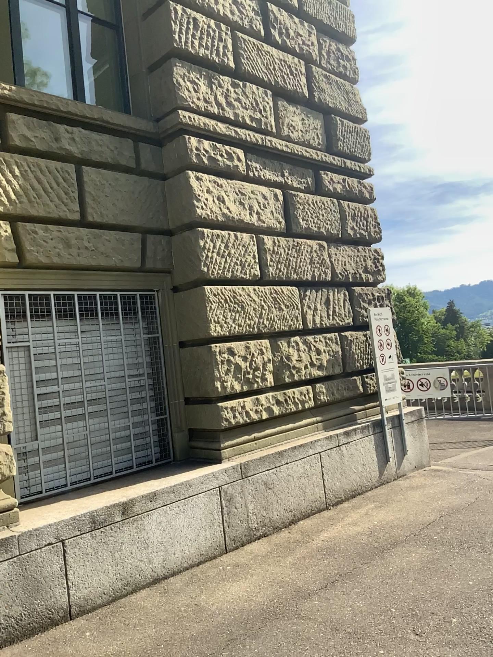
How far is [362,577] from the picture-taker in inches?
140

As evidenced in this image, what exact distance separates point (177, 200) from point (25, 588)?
125 inches

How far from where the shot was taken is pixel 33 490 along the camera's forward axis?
3.98 metres

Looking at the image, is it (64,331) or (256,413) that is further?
(256,413)

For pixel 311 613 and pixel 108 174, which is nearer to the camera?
pixel 311 613

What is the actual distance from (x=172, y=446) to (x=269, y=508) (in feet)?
3.32

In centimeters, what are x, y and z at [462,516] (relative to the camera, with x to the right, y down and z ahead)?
(180, 161, 455)

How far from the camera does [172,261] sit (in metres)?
4.84

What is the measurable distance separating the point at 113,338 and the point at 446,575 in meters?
3.06

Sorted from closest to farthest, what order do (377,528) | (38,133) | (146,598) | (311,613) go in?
(311,613) < (146,598) < (38,133) < (377,528)

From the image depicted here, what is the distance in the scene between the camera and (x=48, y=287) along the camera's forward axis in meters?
4.19

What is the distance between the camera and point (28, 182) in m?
4.05

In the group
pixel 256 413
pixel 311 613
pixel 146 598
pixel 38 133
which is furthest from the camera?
pixel 256 413

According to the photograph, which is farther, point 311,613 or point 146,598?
point 146,598

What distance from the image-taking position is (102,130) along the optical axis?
4504 millimetres

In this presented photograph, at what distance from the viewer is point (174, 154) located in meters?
4.82

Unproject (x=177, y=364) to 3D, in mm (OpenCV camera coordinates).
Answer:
(-606, 383, 4875)

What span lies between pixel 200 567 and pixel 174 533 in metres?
0.30

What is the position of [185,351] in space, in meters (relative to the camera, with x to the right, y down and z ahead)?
(-0.53, 0.27, 4.84)

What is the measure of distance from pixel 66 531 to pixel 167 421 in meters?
1.63

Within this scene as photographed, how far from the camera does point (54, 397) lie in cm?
422

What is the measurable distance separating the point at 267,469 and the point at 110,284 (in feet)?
6.72

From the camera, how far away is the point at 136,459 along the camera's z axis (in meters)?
4.71
